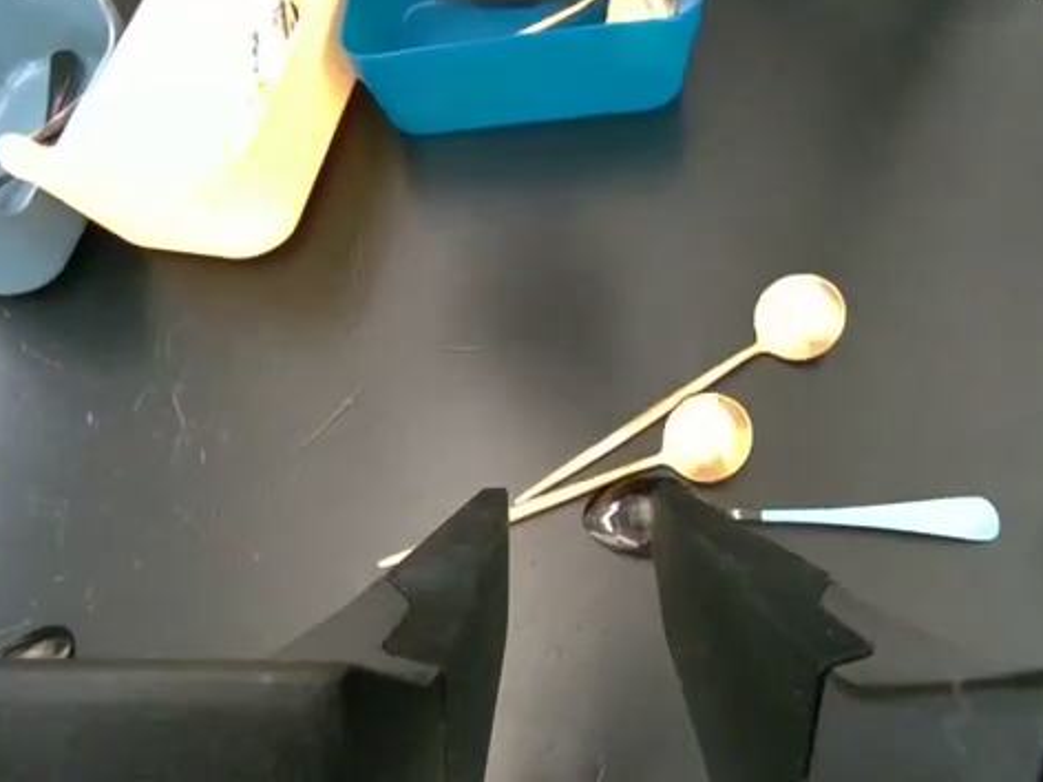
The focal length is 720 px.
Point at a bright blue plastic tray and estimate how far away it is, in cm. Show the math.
Position in the image: (458, 76)
Edges: (352, 60), (688, 60)
Size in the image = 688 - 352 = 336 px
Actual size ≈ 17.2 cm
Distance = focal length · actual size / size in the image = 720 · 17.2 / 336 = 36.9 cm
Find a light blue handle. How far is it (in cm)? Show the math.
Position in the image: (955, 518)
Edges: (761, 519), (997, 519)
Size in the image = 997 - 761 = 236 px
Actual size ≈ 9.3 cm
Distance = focal length · actual size / size in the image = 720 · 9.3 / 236 = 28.4 cm
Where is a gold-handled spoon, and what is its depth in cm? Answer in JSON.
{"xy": [706, 451], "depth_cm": 30.6}
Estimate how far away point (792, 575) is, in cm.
7.6
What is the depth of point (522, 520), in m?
0.324
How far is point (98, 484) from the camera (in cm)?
36.5
